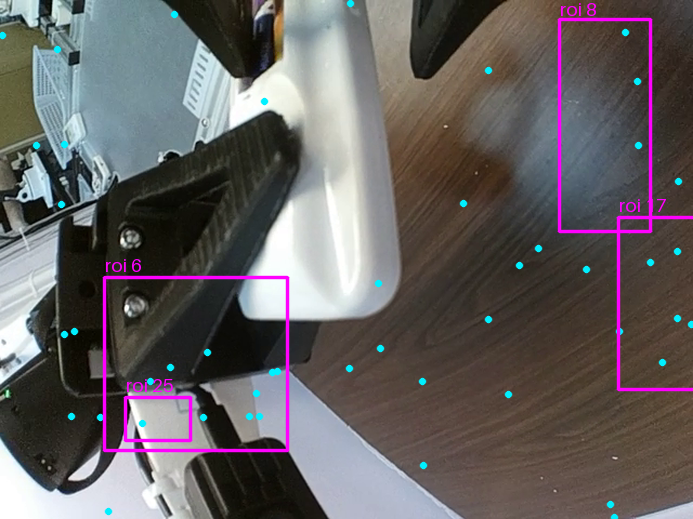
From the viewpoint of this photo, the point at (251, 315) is 8.6 cm away.
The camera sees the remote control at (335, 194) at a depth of 6.7 cm.
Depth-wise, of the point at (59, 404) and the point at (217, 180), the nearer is the point at (217, 180).
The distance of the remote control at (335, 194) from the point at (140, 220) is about 6.8 cm.
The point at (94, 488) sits 35.4 cm from the camera.
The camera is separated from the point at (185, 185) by 8.6 cm.
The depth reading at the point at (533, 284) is 27.0 cm.
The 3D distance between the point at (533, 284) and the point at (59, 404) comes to 32.7 cm.
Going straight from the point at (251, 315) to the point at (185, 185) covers 3.7 cm.
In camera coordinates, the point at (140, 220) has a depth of 10.0 cm.
